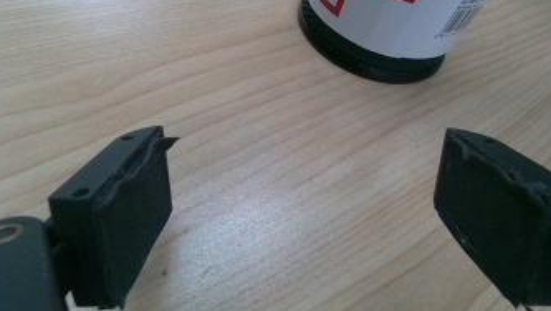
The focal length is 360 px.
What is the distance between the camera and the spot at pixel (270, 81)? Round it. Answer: It's roughly 16 centimeters from the lens.
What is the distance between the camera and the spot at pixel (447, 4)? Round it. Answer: It's roughly 14 centimeters from the lens.
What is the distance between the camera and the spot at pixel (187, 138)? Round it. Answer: It's roughly 14 centimeters from the lens.
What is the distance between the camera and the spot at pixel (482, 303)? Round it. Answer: It's roughly 12 centimeters from the lens.
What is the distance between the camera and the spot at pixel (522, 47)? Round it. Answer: It's roughly 22 centimeters from the lens.
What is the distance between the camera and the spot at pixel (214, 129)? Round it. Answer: It's roughly 14 centimeters from the lens.
